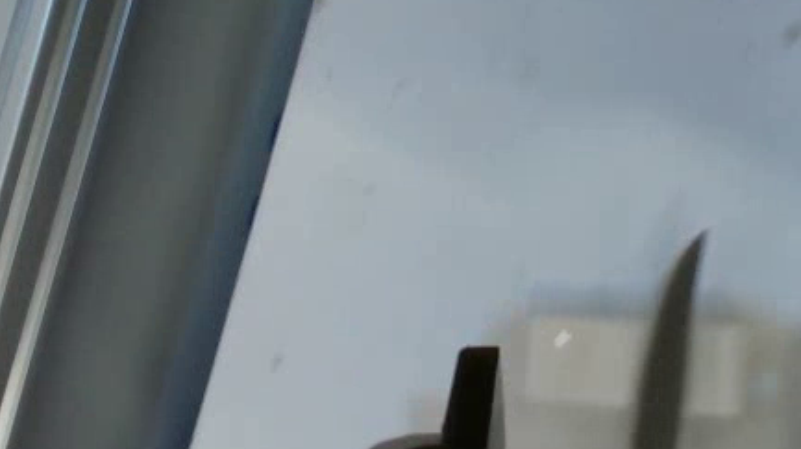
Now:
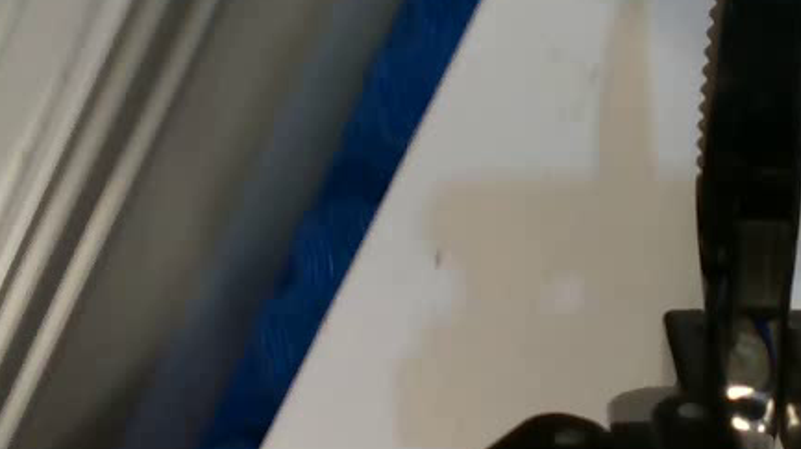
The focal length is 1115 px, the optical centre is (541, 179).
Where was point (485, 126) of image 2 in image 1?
[290, 253]
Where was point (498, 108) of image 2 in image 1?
[297, 236]
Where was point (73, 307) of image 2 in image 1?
out of view
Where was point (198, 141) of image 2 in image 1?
[98, 316]
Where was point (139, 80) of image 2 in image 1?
[14, 274]
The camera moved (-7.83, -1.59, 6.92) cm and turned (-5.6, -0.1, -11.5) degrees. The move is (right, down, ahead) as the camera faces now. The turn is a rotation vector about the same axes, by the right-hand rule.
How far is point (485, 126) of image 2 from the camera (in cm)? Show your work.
Same point in image 1: (290, 253)
Lens distortion: small
Corrected for the turn = (290, 253) rotated by (5.6, 0.1, 11.5) degrees = (293, 93)
Shift in x = 293 − 485 = -192 px
Pixels from centre = 293 − 541 = -248 px
Depth = (focal length × move right − pixels from centre × move ahead) / shift = (1115 × (-7.83) − (-248) × 6.92) / (-192) = (-8730.45 − (-1716.16)) / (-192) = -7014.29 / (-192) = 36.5 cm
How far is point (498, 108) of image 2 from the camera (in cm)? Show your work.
Same point in image 1: (297, 236)
Lens distortion: small
Corrected for the turn = (297, 236) rotated by (5.6, 0.1, 11.5) degrees = (303, 78)
Shift in x = 303 − 498 = -195 px
Pixels from centre = 303 − 541 = -238 px
Depth = (focal length × move right − pixels from centre × move ahead) / shift = (1115 × (-7.83) − (-238) × 6.92) / (-195) = (-8730.45 − (-1646.96)) / (-195) = -7083.49 / (-195) = 36.3 cm
